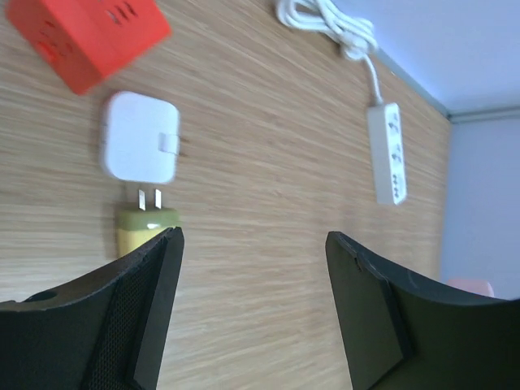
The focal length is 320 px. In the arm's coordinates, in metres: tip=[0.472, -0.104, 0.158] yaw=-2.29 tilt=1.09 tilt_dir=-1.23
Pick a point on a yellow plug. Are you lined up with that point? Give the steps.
Yellow plug: at (149, 223)
Spot straight below the gripper: (146, 222)
Offset right in the image ≈ 0.003 m
Offset up in the image ≈ -0.002 m
Image right, in the arm's axes = (cos(yaw), sin(yaw)) = (cos(-2.29), sin(-2.29)) = (-0.659, -0.752)
Image up, in the arm's axes = (-sin(yaw), cos(yaw)) = (0.752, -0.659)
Move = offset right * image right + offset up * image up = 0.003 * (-0.659, -0.752) + (-0.002) * (0.752, -0.659) = (-0.003, -0.001) m
Goal = tip + move = (0.472, -0.104) + (-0.003, -0.001) = (0.469, -0.105) m
Distance to move = sqrt((-0.003)^2 + (-0.001)^2) = 0.003 m
Lined up (within 0.02 m)? 0.003 < 0.02, so yes
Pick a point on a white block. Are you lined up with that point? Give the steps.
White block: at (140, 136)
Spot straight below the gripper: (146, 222)
Offset right in the image ≈ -0.001 m
Offset up in the image ≈ 0.063 m
Image right, in the arm's axes = (cos(yaw), sin(yaw)) = (cos(-2.29), sin(-2.29)) = (-0.659, -0.752)
Image up, in the arm's axes = (-sin(yaw), cos(yaw)) = (0.752, -0.659)
Move = offset right * image right + offset up * image up = -0.001 * (-0.659, -0.752) + 0.063 * (0.752, -0.659) = (0.048, -0.041) m
Goal = tip + move = (0.472, -0.104) + (0.048, -0.041) = (0.520, -0.145) m
Distance to move = sqrt(0.048^2 + (-0.041)^2) = 0.063 m
Lined up (within 0.02 m)? 0.063 >= 0.02, so no
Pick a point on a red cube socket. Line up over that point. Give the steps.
Red cube socket: at (85, 36)
Spot straight below the gripper: (146, 222)
Offset right in the image ≈ -0.050 m
Offset up in the image ≈ 0.106 m
Image right, in the arm's axes = (cos(yaw), sin(yaw)) = (cos(-2.29), sin(-2.29)) = (-0.659, -0.752)
Image up, in the arm's axes = (-sin(yaw), cos(yaw)) = (0.752, -0.659)
Move = offset right * image right + offset up * image up = -0.050 * (-0.659, -0.752) + 0.106 * (0.752, -0.659) = (0.113, -0.032) m
Goal = tip + move = (0.472, -0.104) + (0.113, -0.032) = (0.585, -0.136) m
Distance to move = sqrt(0.113^2 + (-0.032)^2) = 0.117 m
Lined up to begin with (within 0.02 m)? 0.117 >= 0.02, so no
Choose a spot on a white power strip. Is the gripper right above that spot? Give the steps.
White power strip: at (387, 155)
Spot straight below the gripper: (146, 222)
Offset right in the image ≈ 0.381 m
Offset up in the image ≈ 0.082 m
Image right, in the arm's axes = (cos(yaw), sin(yaw)) = (cos(-2.29), sin(-2.29)) = (-0.659, -0.752)
Image up, in the arm's axes = (-sin(yaw), cos(yaw)) = (0.752, -0.659)
Move = offset right * image right + offset up * image up = 0.381 * (-0.659, -0.752) + 0.082 * (0.752, -0.659) = (-0.189, -0.341) m
Goal = tip + move = (0.472, -0.104) + (-0.189, -0.341) = (0.283, -0.445) m
Distance to move = sqrt((-0.189)^2 + (-0.341)^2) = 0.390 m
Lined up (within 0.02 m)? 0.390 >= 0.02, so no
